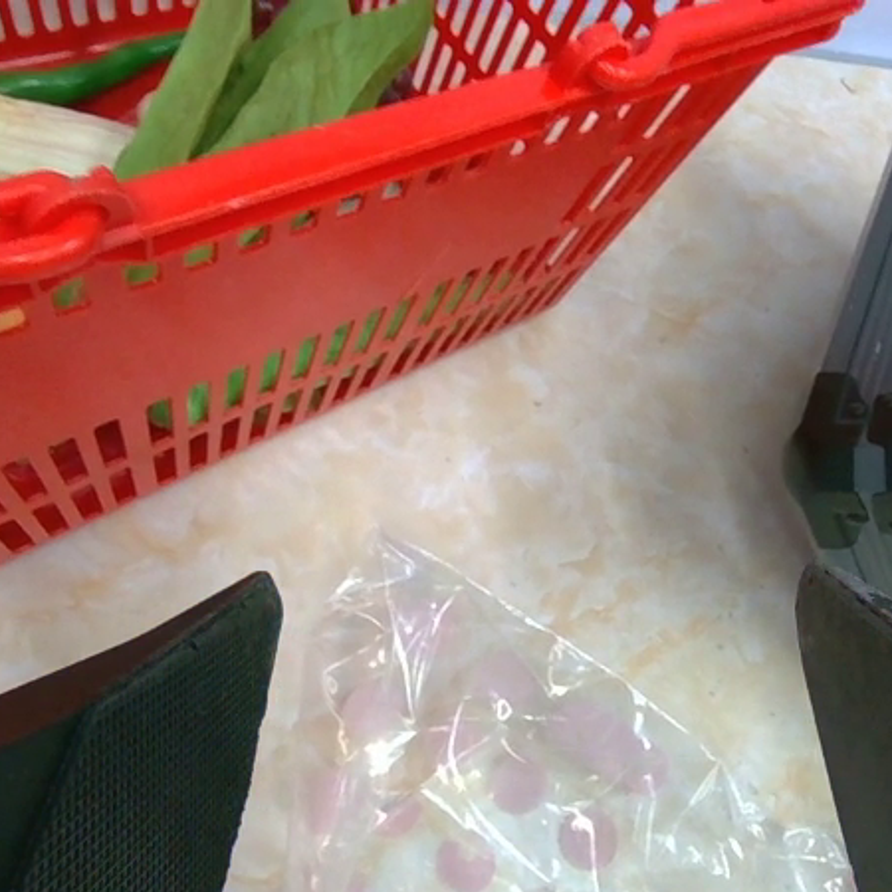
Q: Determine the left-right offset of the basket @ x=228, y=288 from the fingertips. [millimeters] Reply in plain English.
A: About 91 mm to the left.
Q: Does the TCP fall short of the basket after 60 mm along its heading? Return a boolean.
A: True
